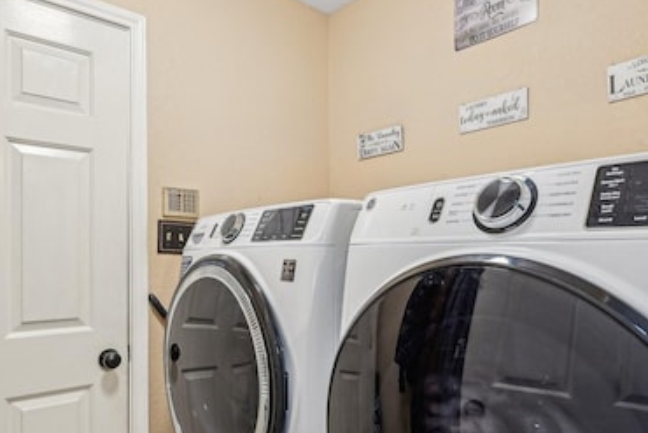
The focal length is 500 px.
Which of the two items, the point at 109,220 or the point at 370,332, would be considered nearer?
the point at 370,332

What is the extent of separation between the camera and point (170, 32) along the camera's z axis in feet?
5.69

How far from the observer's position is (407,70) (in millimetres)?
1880

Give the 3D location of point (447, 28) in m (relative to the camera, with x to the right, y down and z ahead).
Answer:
(0.42, -0.63, 1.75)

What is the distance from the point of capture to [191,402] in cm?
129

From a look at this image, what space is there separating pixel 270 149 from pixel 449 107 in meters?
0.69

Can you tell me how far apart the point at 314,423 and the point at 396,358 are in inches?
11.0

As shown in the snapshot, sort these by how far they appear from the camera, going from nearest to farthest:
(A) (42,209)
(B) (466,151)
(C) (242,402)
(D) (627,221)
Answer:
(D) (627,221)
(C) (242,402)
(A) (42,209)
(B) (466,151)

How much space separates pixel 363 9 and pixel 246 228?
124 cm

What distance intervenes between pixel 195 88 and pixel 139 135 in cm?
29

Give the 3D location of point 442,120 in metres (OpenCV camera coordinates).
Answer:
(0.41, -0.33, 1.75)

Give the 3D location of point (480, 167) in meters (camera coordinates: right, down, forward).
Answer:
(0.51, -0.15, 1.62)

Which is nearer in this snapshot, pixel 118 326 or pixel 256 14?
pixel 118 326

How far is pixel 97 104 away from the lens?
153 centimetres

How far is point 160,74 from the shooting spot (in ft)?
5.55

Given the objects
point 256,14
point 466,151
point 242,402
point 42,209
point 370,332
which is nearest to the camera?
point 370,332

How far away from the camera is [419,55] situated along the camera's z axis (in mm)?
1837

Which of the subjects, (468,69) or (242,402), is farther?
(468,69)

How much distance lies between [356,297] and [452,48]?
3.80 ft

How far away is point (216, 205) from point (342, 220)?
832 mm

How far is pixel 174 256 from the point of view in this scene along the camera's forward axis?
1.66m

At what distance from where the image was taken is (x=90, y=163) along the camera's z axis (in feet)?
4.94

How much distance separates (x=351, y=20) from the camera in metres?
2.13
